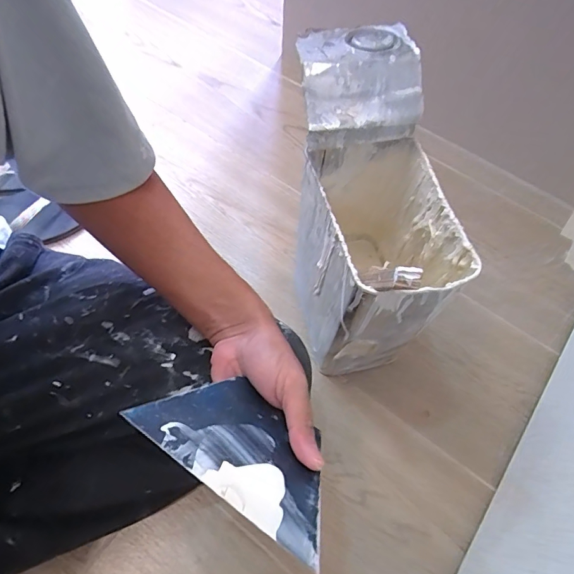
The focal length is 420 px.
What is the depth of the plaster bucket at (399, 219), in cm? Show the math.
Edges: (308, 31), (393, 359)
Physical span ≈ 36.3 cm
Apparent span = √((393 - 308)² + (359 - 31)²) = 339 px
Distance = focal length × physical span / apparent span = 420 × 36.3 / 339 = 45.0 cm
